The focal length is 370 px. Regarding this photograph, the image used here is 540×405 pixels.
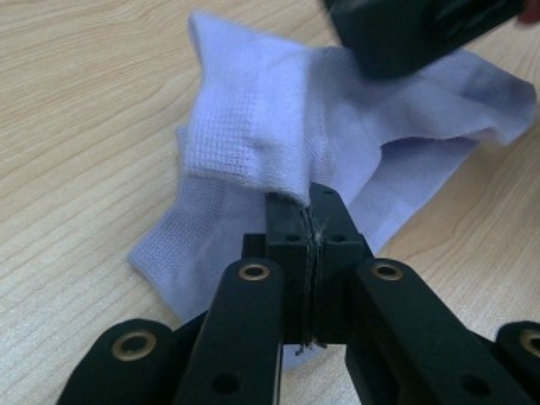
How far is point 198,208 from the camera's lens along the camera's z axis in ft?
0.435

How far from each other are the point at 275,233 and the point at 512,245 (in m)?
0.133

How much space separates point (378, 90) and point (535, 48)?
0.178 metres

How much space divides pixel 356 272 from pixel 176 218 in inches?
3.27

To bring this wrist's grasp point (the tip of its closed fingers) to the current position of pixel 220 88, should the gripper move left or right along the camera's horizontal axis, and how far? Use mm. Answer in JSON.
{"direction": "left", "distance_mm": 21}

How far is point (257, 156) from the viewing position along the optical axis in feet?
0.277

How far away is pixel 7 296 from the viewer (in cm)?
11.9

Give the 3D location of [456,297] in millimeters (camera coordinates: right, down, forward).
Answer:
(73, 37, 144)

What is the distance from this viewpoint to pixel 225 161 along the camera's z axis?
84 millimetres

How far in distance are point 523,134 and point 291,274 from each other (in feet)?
0.615

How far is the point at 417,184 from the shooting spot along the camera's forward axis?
16.5 centimetres

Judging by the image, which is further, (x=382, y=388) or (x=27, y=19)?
(x=27, y=19)

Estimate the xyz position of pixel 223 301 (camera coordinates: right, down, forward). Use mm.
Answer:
(-8, 17, 62)

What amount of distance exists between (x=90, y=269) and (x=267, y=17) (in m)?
0.170

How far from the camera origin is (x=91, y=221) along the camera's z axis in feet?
0.446

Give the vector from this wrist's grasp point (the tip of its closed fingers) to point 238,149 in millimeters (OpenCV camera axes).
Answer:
(-15, -20, -30)

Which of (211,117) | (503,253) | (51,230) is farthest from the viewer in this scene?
(503,253)

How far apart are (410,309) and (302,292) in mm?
23

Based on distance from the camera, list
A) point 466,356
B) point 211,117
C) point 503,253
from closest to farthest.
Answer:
point 466,356, point 211,117, point 503,253

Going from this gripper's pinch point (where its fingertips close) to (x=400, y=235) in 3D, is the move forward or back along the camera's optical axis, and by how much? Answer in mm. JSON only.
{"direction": "forward", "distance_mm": 40}

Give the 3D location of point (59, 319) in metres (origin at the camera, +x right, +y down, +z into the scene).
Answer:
(-0.069, 0.038, 0.118)

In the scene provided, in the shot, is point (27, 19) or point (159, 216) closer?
point (159, 216)

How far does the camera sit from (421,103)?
14.1cm

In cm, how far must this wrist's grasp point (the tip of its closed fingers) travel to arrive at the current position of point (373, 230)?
4.5

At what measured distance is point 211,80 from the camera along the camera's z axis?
0.094 meters

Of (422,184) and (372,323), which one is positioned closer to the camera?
(372,323)

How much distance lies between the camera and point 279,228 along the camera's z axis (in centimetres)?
8.0
